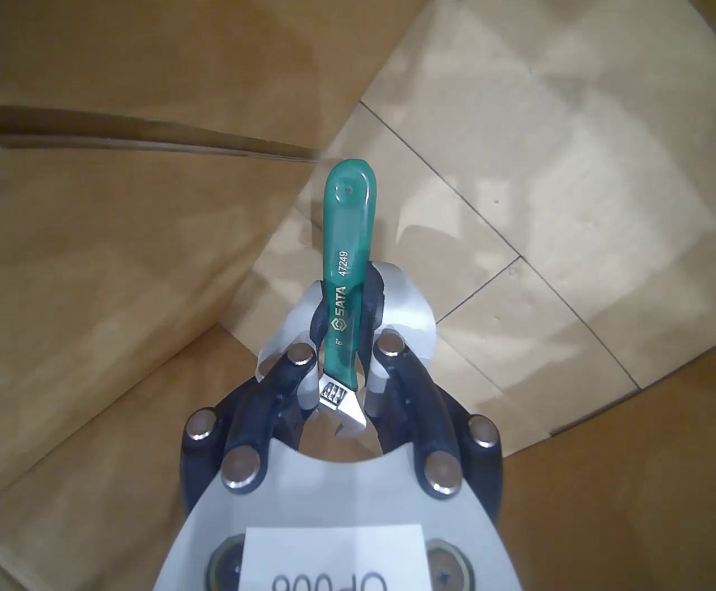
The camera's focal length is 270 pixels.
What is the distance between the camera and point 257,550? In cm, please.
It's 6.3cm away.
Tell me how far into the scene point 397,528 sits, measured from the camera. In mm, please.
It's 67mm away.
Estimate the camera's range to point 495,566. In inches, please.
About 2.5in.
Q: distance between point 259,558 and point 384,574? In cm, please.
Around 3.1cm, point to point.
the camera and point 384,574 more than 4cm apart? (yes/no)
Yes.
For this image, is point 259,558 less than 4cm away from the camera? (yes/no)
No.
